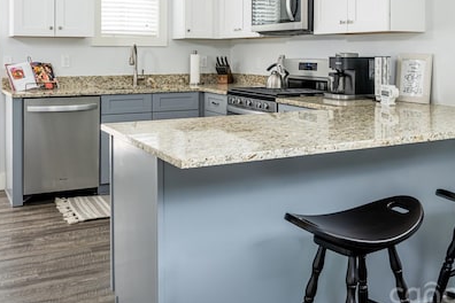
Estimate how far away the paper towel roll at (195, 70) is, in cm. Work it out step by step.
Endpoints: (195, 51), (194, 86)
True size ≈ 34.4 cm
Apparent size = √((195 - 194)² + (86 - 51)²) = 35 px
Focal length ≈ 530 px
Distance = focal length · true size / apparent size = 530 · 34.4 / 35 = 520.9 cm
